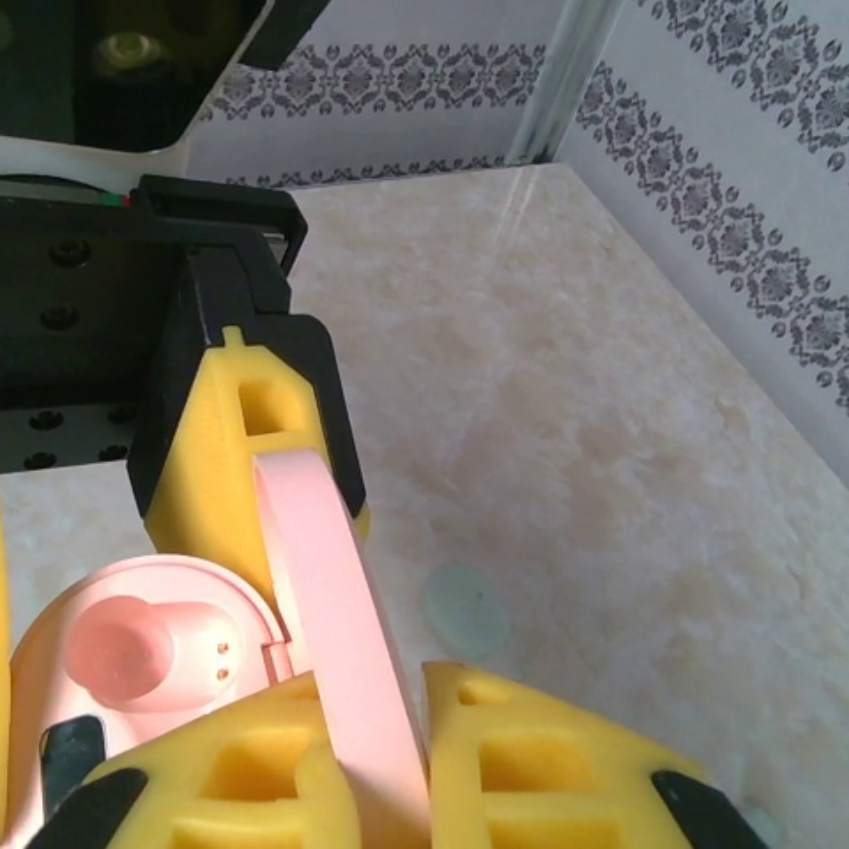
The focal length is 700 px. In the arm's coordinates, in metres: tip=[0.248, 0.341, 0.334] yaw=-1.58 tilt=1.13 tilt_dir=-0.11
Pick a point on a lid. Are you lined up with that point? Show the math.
Lid: pixel (335, 653)
Spot straight below the gripper: below the picture
Error right in the picture ≈ -0.012 m
Error up in the picture ≈ -0.005 m (as if seen from straight overhead; perspective puts the point's pixel above the landing spot)
Picture right, in the arm's axes = (cos(yaw), sin(yaw)) = (cos(-1.58), sin(-1.58)) = (-0.009, -1.000)
Picture up, in the arm's axes = (-sin(yaw), cos(yaw)) = (1.000, -0.009)
Move = error right * picture right + error up * picture up = -0.012 * (-0.009, -1.000) + (-0.005) * (1.000, -0.009) = (-0.005, 0.012) m
Target = tip + move = (0.248, 0.341) + (-0.005, 0.012) = (0.243, 0.353) m
Distance to move = sqrt((-0.005)^2 + 0.012^2) = 0.013 m
Lined up (within 0.02 m)? 0.013 < 0.02, so yes
